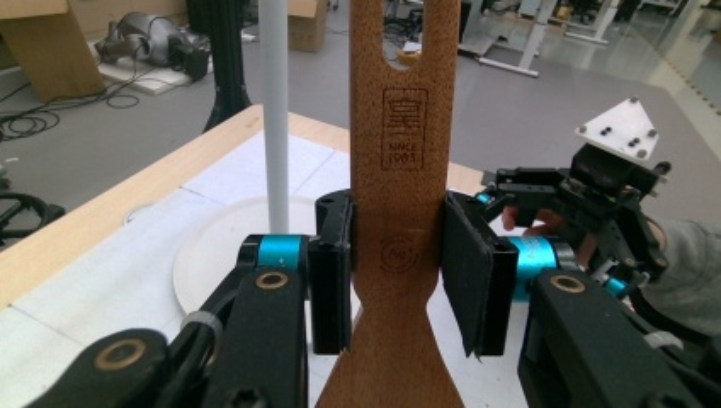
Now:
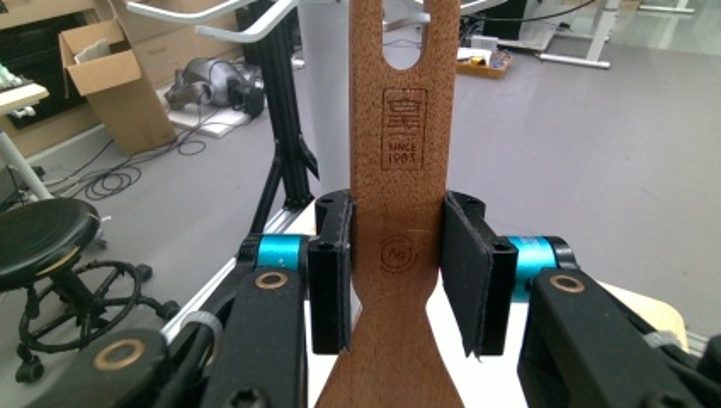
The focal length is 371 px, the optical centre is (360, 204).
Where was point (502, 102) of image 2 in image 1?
hidden
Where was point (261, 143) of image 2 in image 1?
[201, 105]
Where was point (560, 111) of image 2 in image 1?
[493, 106]
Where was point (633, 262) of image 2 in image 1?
hidden
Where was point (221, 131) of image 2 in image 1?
[158, 89]
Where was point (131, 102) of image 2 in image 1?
[54, 40]
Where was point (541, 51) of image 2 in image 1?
[480, 55]
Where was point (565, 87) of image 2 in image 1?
[499, 88]
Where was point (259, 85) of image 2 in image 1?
[204, 48]
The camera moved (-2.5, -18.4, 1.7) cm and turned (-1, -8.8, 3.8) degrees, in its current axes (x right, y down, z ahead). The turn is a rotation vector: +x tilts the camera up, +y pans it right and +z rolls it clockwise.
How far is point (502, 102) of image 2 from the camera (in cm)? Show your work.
In image 1: hidden, so can't triangulate
Estimated depth ≈ 230.4 cm
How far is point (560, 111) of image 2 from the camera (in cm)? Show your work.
In image 1: (493, 106)
Lens distortion: small
With the camera's turn undone = (493, 106) rotated by (1, 8.8, -3.8) degrees = (555, 81)
Parallax in y = 81 - 111 = -30 px
Pixels from centre = 81 - 204 = -123 px
Depth = (focal length × move down - pixels from centre × move ahead) / parallax = (371 × (-18.4) - (-123) × 1.7) / (-30) = (-6826.4 - (-209.1)) / (-30) = -6617.3 / (-30) = 220.6 cm
